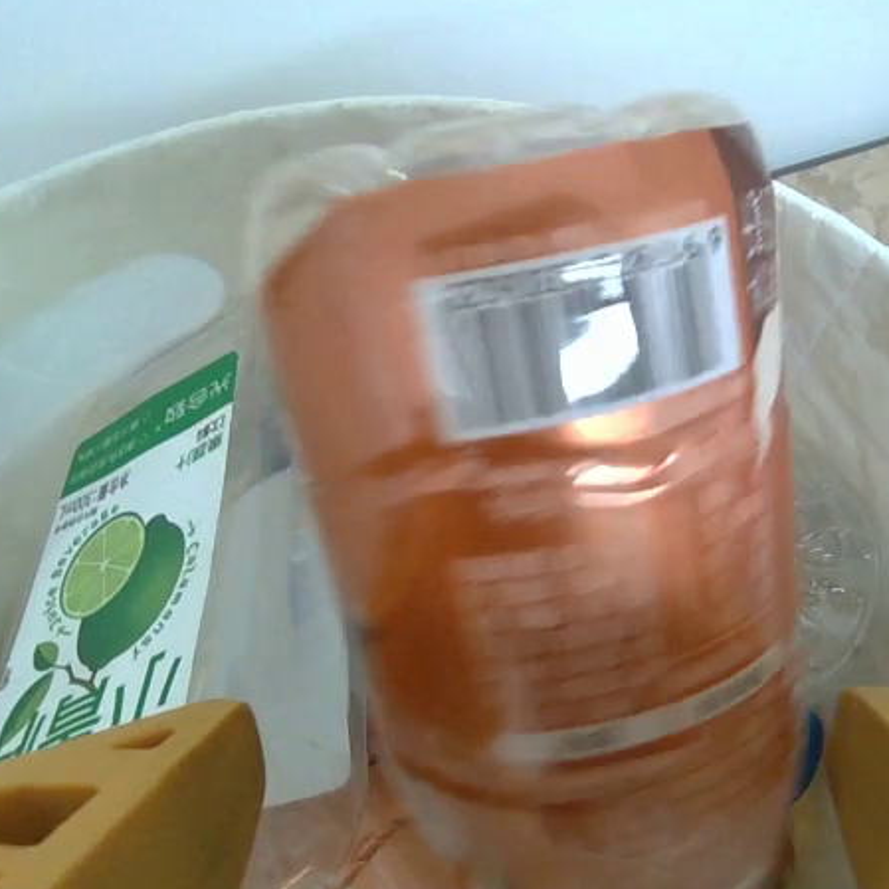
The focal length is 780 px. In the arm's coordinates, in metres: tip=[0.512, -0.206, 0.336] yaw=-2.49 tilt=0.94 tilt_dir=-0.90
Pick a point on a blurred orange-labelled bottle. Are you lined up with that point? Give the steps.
Blurred orange-labelled bottle: at (541, 529)
Going straight down, the gripper lands at: (539, 726)
Gap right in the picture ≈ 0.000 m
Gap up in the picture ≈ 0.015 m
Picture right, in the arm's axes = (cos(yaw), sin(yaw)) = (cos(-2.49), sin(-2.49)) = (-0.795, -0.606)
Picture up, in the arm's axes = (-sin(yaw), cos(yaw)) = (0.606, -0.795)
Move = gap right · picture right + gap up · picture up = 0.000 · (-0.795, -0.606) + 0.015 · (0.606, -0.795) = (0.009, -0.012) m
New position = tip + move = (0.512, -0.206) + (0.009, -0.012) = (0.521, -0.218) m
Distance to move = √(0.009² + (-0.012)²) = 0.015 m
Lined up (within 0.02 m)? 0.015 < 0.02, so yes
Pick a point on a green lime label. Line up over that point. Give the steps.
Green lime label: at (105, 589)
Going straight down, the gripper lands at: (539, 726)
Gap right in the picture ≈ -0.085 m
Gap up in the picture ≈ 0.029 m
Picture right, in the arm's axes = (cos(yaw), sin(yaw)) = (cos(-2.49), sin(-2.49)) = (-0.795, -0.606)
Picture up, in the arm's axes = (-sin(yaw), cos(yaw)) = (0.606, -0.795)
Move = gap right · picture right + gap up · picture up = -0.085 · (-0.795, -0.606) + 0.029 · (0.606, -0.795) = (0.085, 0.028) m
New position = tip + move = (0.512, -0.206) + (0.085, 0.028) = (0.597, -0.178) m
Distance to move = √(0.085² + 0.028²) = 0.089 m
Lined up before the move (within 0.02 m)? 0.089 ≥ 0.02, so no
